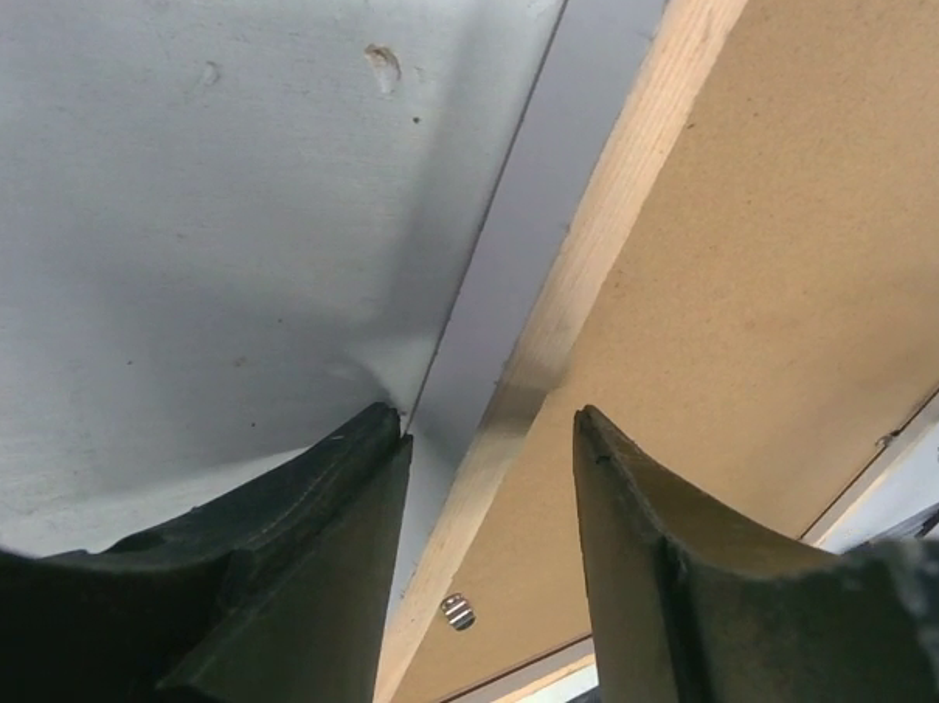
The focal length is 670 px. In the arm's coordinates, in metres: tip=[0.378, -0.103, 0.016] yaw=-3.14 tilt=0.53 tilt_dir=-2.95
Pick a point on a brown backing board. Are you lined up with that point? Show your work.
Brown backing board: pixel (927, 124)
Where the gripper would land: (482, 415)
Error right in the image ≈ 0.127 m
Error up in the image ≈ 0.037 m
Image right, in the arm's axes = (cos(yaw), sin(yaw)) = (cos(-3.14), sin(-3.14)) = (-1.000, -0.002)
Image up, in the arm's axes = (-sin(yaw), cos(yaw)) = (0.002, -1.000)
Move = error right * image right + error up * image up = 0.127 * (-1.000, -0.002) + 0.037 * (0.002, -1.000) = (-0.127, -0.037) m
Goal = tip + move = (0.378, -0.103) + (-0.127, -0.037) = (0.251, -0.140) m
Distance to move = sqrt((-0.127)^2 + (-0.037)^2) = 0.132 m
Lined up (within 0.02 m)? 0.132 >= 0.02, so no
